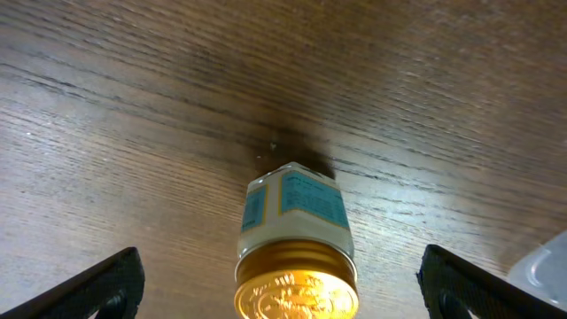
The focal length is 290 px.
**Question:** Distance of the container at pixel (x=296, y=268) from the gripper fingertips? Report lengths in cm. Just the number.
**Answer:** 1.6

